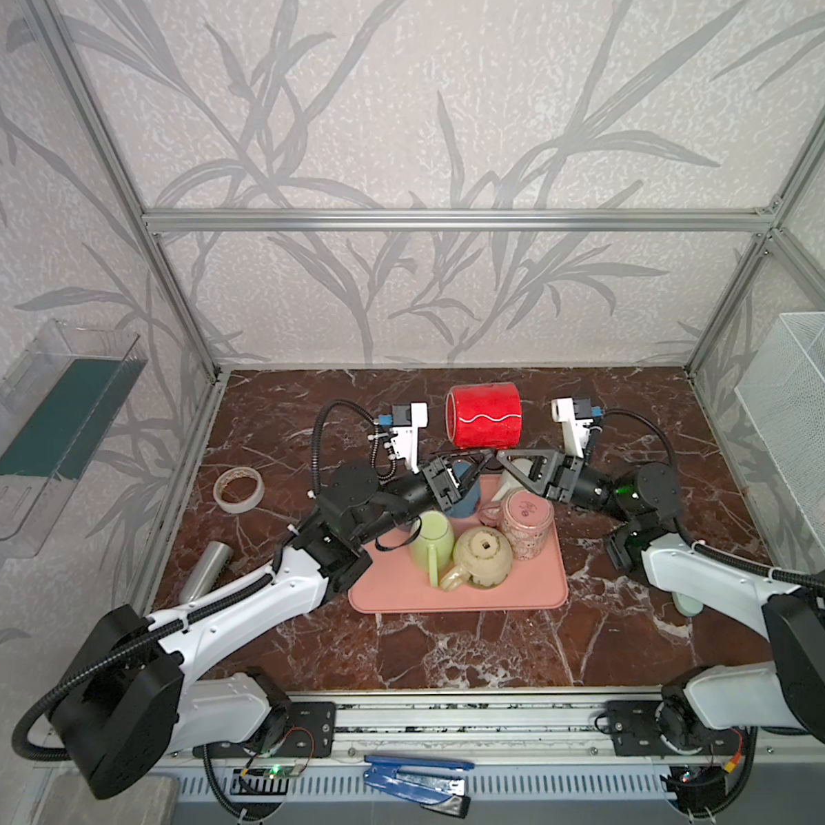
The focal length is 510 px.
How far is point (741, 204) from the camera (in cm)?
97.2
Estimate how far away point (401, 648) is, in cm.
83.2
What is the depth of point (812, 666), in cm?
43.0
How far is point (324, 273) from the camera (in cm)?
107.9
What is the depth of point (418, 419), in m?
0.653
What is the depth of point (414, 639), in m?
0.843
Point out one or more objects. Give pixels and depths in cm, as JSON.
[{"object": "tape roll", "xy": [249, 504], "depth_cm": 98.6}]
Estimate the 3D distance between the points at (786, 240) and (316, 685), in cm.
114.3
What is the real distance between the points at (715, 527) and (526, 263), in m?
0.645
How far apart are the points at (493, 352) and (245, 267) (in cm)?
59.4
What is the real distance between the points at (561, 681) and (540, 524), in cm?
24.3
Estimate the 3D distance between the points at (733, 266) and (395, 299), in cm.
72.3
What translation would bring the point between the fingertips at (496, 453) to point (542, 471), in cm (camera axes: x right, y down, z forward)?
6.0, 2.3, -1.7
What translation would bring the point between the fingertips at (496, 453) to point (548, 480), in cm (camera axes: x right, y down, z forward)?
6.6, 3.3, -2.7
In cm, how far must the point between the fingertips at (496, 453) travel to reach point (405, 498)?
14.6
